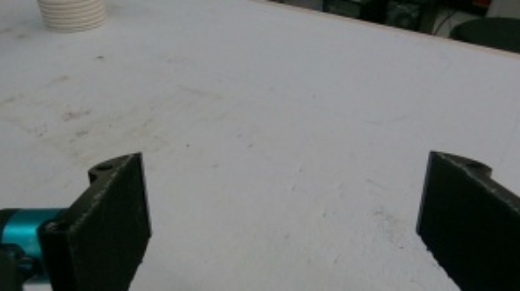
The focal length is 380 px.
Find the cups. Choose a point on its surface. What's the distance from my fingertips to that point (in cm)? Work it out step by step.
Where the fingertips would meet: at (283, 219), depth: about 11.2 cm
Cups: at (69, 7), depth: about 43.2 cm
Forward = object depth - fingertip depth = 43.2 - 11.2 = 32.0 cm
Right of the fingertips: about -21.8 cm
Down from the fingertips: about -22.1 cm
Straight-line distance = sqrt(forward^2 + right^2 + down^2) = sqrt(32.0^2 + (-21.8)^2 + (-22.1)^2) = 44.6 cm
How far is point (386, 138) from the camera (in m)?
0.275
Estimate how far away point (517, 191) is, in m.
0.233
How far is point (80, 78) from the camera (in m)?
0.354
